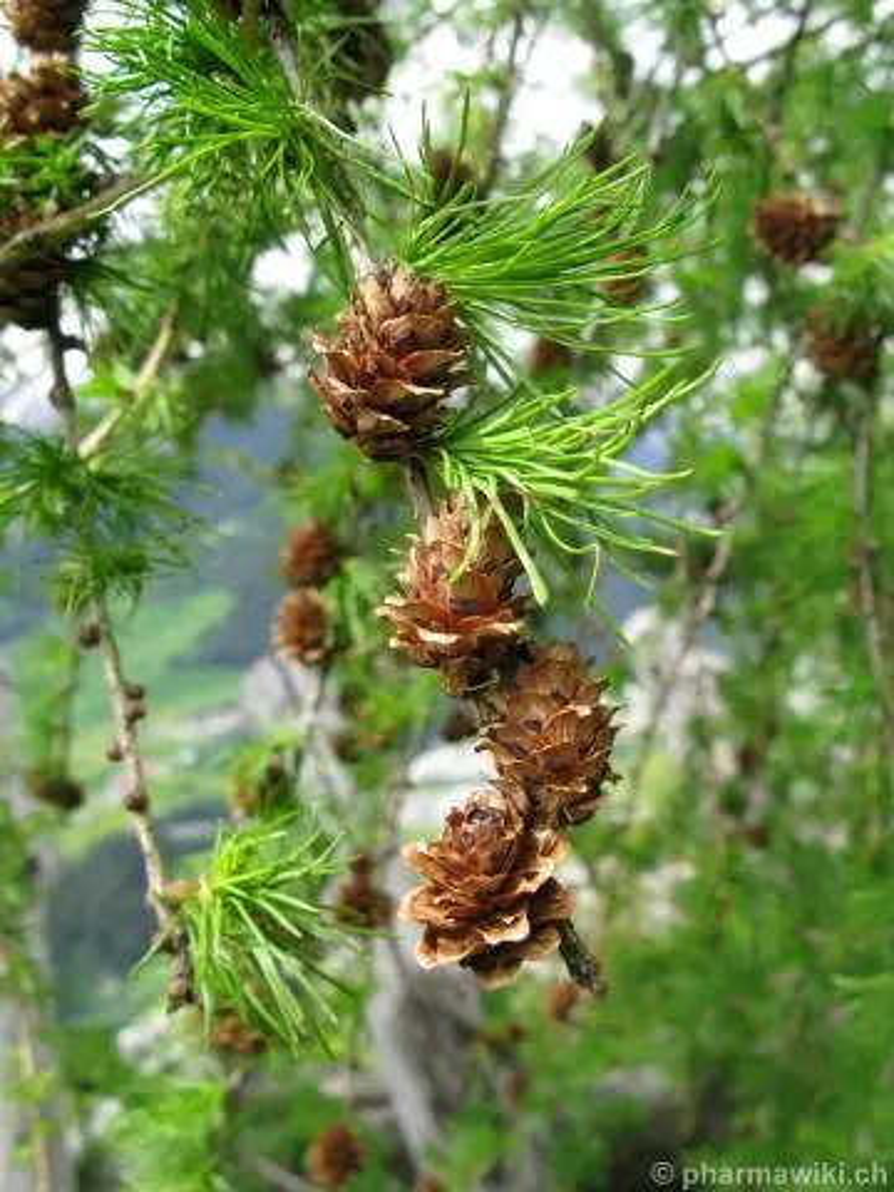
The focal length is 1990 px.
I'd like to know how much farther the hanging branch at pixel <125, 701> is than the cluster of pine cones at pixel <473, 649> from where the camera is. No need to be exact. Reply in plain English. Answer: Just about 11 cm.
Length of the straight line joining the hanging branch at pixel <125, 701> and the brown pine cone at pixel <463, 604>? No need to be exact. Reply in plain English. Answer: ~13 cm
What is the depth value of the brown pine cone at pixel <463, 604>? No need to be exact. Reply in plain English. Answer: 33 cm.
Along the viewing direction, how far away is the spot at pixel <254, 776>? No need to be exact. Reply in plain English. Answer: Approximately 58 cm.
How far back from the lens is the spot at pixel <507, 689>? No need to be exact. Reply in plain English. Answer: Roughly 33 cm.
